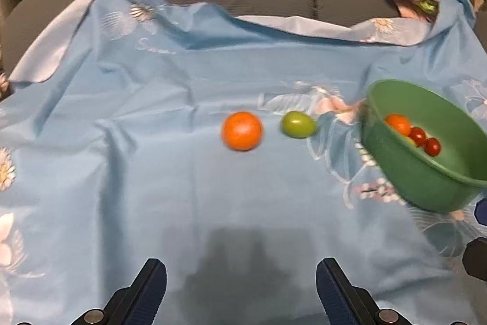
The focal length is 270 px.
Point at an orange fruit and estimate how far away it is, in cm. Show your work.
Location: (241, 131)
Edges: (222, 127), (261, 135)
Apparent size = √((261 − 222)² + (135 − 127)²) = 40 px
True size ≈ 4.5 cm
Distance = focal length × true size ÷ apparent size = 270 × 4.5 ÷ 40 = 30.4 cm
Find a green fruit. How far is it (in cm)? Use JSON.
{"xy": [297, 125], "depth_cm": 32.2}
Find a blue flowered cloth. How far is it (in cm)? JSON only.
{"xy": [104, 166], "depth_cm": 24.7}
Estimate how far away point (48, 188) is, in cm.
25.1
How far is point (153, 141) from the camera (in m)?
0.313
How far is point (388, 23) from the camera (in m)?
0.510
